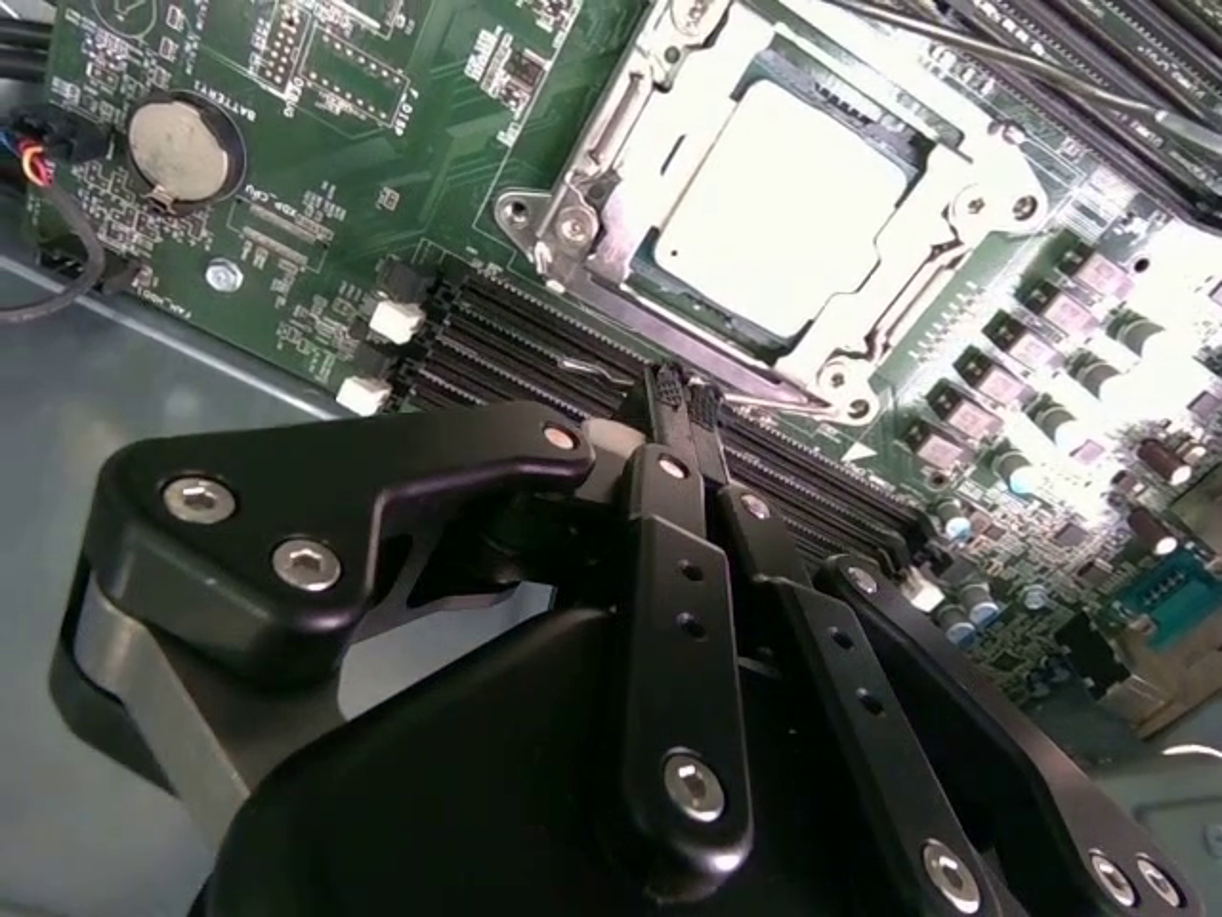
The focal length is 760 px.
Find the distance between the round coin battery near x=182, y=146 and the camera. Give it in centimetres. roughly 15.3 centimetres
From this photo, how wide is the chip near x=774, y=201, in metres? roughly 0.043 metres
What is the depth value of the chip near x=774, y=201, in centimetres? roughly 15.4 centimetres
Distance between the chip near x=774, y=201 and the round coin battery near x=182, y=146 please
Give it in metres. roughly 0.122 metres
